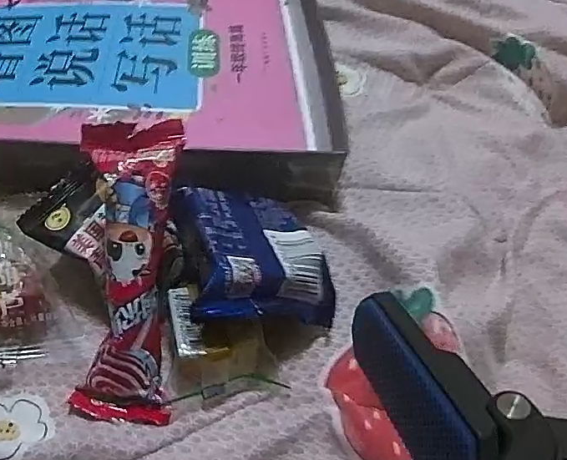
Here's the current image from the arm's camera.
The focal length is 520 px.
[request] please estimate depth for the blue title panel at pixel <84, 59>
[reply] Somewhere near 11.2 in.
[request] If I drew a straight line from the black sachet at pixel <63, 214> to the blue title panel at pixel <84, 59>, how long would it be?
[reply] About 5.5 in apart.
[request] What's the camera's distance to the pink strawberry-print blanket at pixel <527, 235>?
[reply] Depth: 9.9 in.
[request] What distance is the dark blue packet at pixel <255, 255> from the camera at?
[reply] Looks like 7.3 in.
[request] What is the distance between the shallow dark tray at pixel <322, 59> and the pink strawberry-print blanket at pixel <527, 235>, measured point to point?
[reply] It comes to 6.0 in.
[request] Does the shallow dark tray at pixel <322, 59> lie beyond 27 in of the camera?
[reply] No
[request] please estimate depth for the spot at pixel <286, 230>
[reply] Close to 8.3 in.
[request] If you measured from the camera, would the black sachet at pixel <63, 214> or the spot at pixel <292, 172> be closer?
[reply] The black sachet at pixel <63, 214> is closer.
